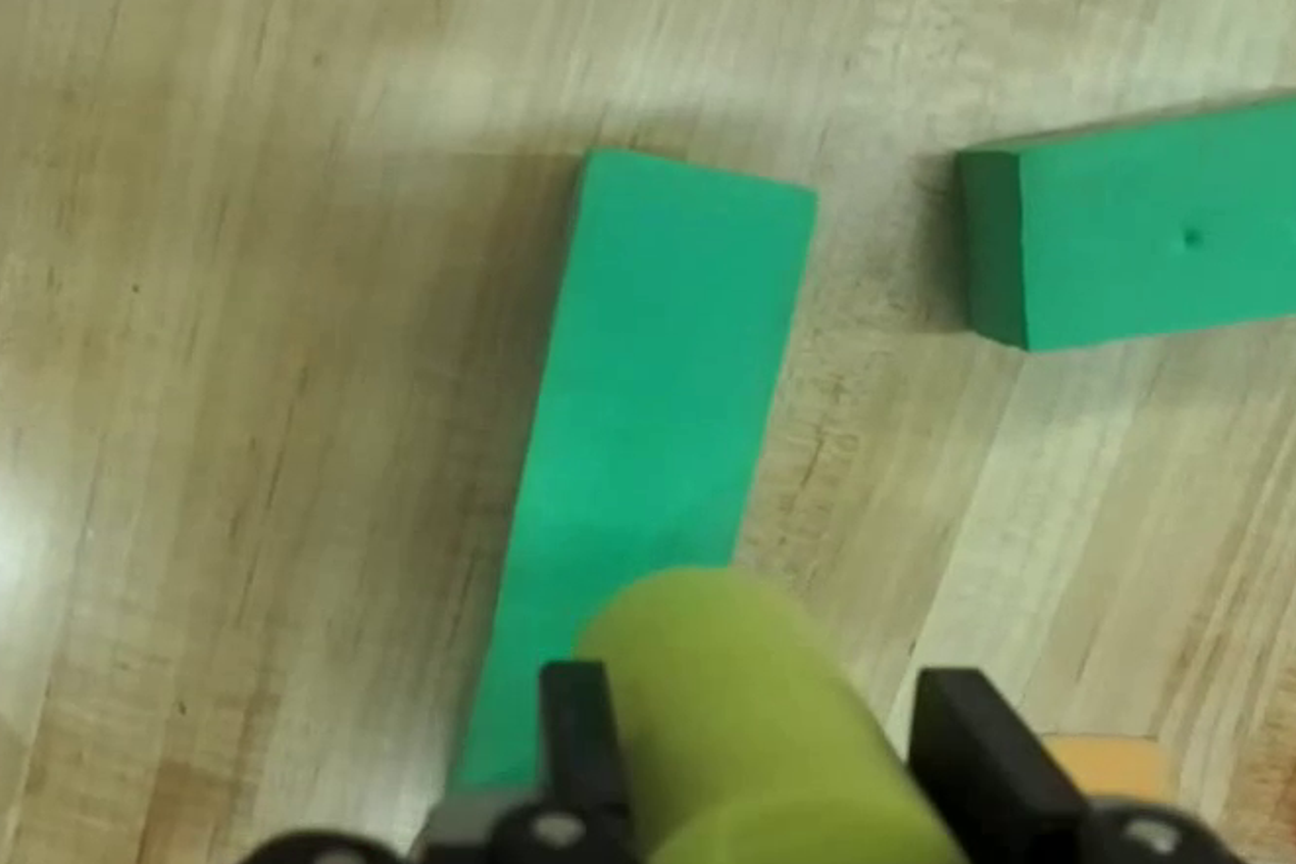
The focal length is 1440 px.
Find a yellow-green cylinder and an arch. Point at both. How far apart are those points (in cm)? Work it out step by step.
Yellow-green cylinder: at (763, 778), depth ≈ 14.5 cm
Arch: at (651, 386), depth ≈ 23.0 cm
Difference across the image ≈ 5.2 cm
Depth difference = 23.0 − 14.5 = 8.5 cm
Straight-line distance = √(difference across the image² + depth difference²) = √(5.2² + 8.5²) = 10.0 cm
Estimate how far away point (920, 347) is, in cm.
30.2
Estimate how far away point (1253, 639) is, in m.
0.316
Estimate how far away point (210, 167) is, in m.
0.299
